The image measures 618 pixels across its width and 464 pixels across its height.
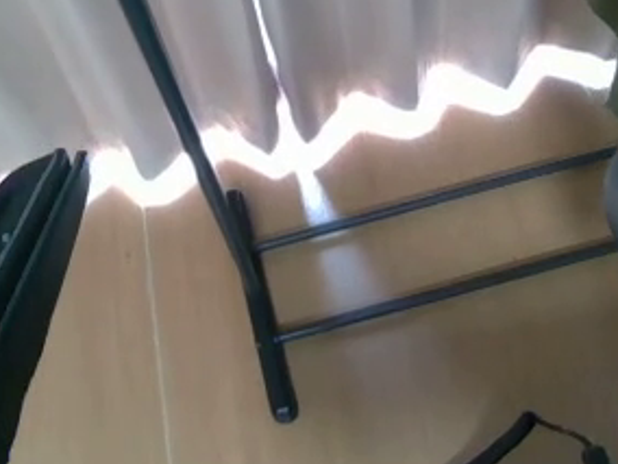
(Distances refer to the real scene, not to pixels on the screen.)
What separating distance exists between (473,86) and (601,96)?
0.227m

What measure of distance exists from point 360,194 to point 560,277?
0.355 m

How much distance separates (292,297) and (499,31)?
56.2cm

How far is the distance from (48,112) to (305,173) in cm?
44.7

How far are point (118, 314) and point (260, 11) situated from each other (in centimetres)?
56.1

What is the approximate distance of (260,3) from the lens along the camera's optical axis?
3.195 feet

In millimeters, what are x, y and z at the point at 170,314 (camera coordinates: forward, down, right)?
(1192, 138, -236)

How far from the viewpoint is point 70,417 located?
1131mm

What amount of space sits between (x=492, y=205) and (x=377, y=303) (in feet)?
0.856

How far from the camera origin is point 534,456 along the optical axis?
40.29 inches

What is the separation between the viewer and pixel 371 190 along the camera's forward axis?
1.240 meters

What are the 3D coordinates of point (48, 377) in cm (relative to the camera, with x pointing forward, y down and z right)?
(116.0, 23.9, -43.1)

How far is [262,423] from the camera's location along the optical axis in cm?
109.3

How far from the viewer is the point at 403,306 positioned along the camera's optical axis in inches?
44.86

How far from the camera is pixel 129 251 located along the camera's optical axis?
1247mm

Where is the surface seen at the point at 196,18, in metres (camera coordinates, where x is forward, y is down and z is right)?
(0.999, -0.308, -0.163)

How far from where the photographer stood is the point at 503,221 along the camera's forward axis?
3.893 ft

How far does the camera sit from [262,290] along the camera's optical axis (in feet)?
3.750
